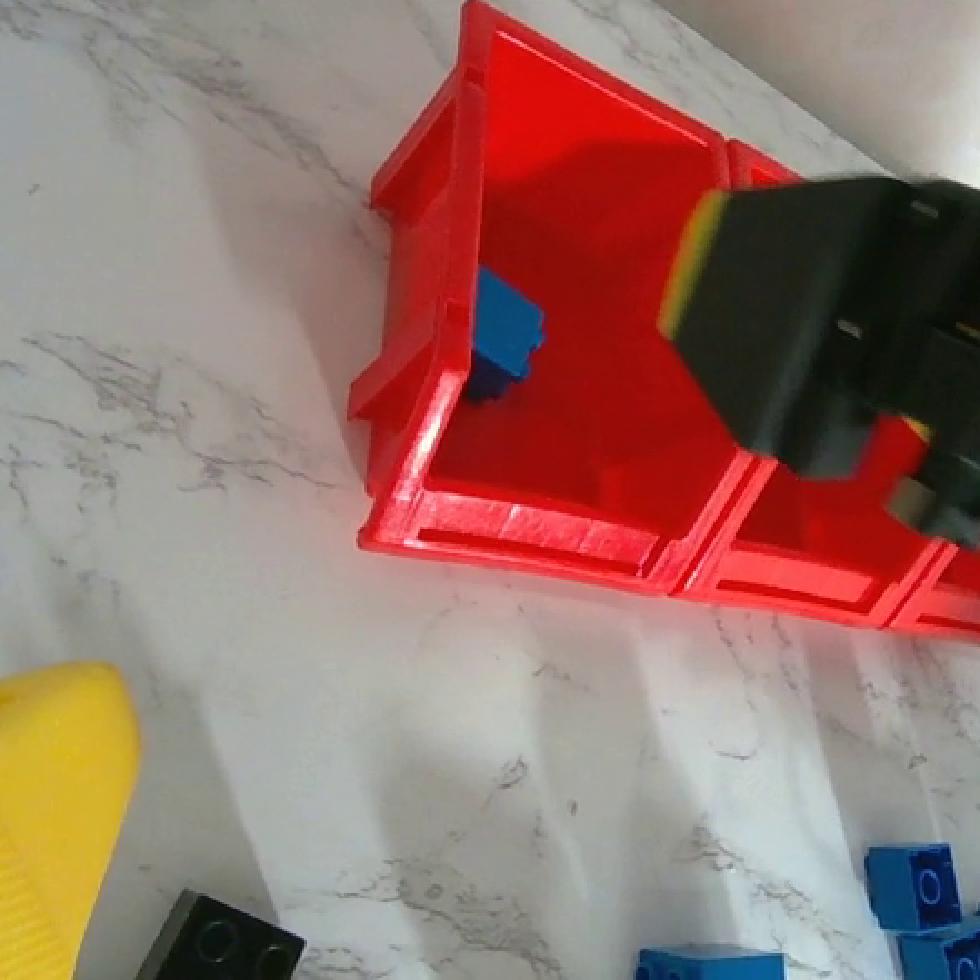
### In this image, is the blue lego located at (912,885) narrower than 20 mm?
no

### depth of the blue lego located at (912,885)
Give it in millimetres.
Depth: 354 mm.

